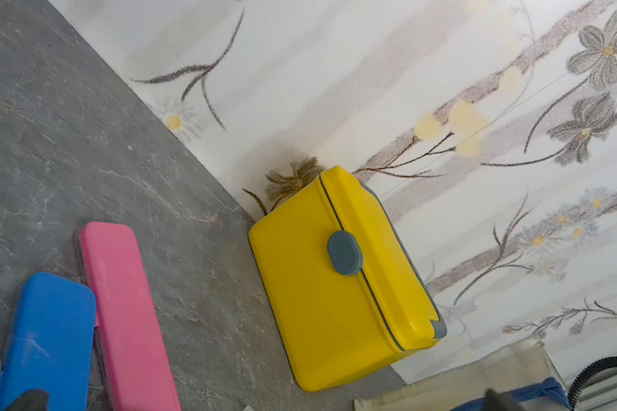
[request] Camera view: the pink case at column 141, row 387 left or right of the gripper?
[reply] left
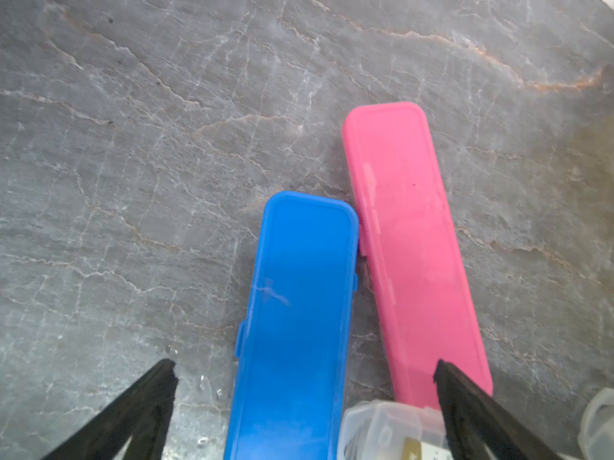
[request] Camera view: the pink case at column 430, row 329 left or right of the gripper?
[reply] right
